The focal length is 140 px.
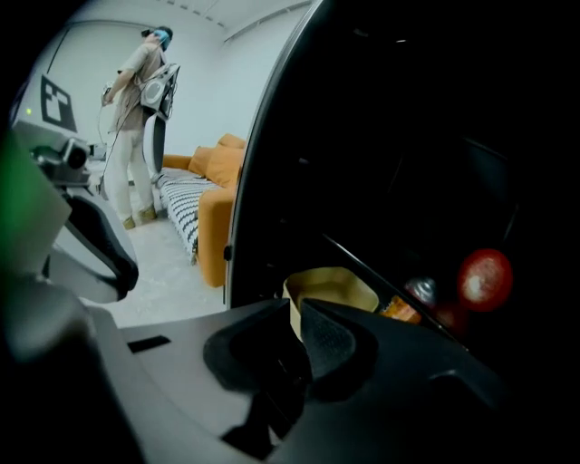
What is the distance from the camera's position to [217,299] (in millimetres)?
599

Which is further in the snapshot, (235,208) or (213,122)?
(213,122)

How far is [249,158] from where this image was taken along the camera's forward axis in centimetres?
10.6

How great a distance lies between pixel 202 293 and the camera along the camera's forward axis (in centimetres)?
59.2

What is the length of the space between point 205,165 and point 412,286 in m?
1.603

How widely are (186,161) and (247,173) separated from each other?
1.836 metres

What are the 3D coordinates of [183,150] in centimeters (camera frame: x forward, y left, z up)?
(135.7, 143.9, 105.9)

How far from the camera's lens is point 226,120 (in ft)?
3.851

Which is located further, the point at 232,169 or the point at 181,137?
the point at 181,137

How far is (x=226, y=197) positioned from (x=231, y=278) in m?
0.301

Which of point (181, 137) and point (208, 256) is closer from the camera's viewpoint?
point (208, 256)

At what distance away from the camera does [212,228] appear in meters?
0.379

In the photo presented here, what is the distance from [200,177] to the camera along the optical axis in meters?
1.121

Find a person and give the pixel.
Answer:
(136, 119)

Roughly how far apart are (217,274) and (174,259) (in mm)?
492

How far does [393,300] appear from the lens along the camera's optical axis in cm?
18.1

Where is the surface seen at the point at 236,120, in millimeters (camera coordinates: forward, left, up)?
(1109, 580, 1138)

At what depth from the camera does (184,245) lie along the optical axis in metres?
0.485

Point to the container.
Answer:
(331, 288)
